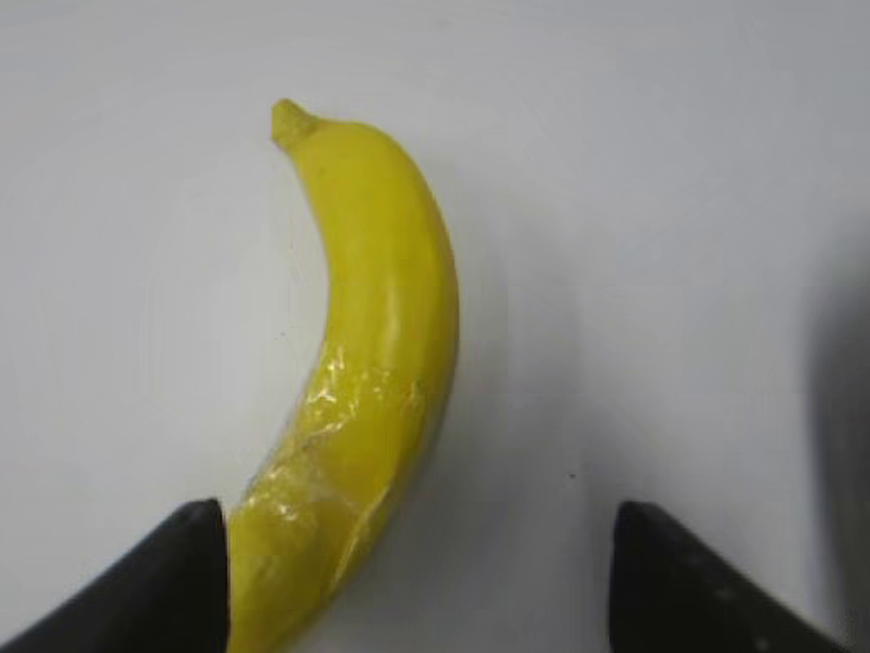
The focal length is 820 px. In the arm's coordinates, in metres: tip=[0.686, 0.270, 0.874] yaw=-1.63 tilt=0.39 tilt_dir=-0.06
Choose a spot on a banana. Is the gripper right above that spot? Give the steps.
Banana: pixel (357, 382)
Where the gripper would land: (413, 470)
Error right in the picture: about -0.014 m
Error up in the picture: about 0.025 m
Picture right, in the arm's axes = (cos(yaw), sin(yaw)) = (cos(-1.63), sin(-1.63)) = (-0.059, -0.998)
Picture up, in the arm's axes = (-sin(yaw), cos(yaw)) = (0.998, -0.059)
Move = error right * picture right + error up * picture up = -0.014 * (-0.059, -0.998) + 0.025 * (0.998, -0.059) = (0.026, 0.012) m
New position = tip + move = (0.686, 0.270) + (0.026, 0.012) = (0.712, 0.282) m
Distance to move = sqrt(0.026^2 + 0.012^2) = 0.029 m
Lined up (within 0.02 m)? 0.029 >= 0.02, so no
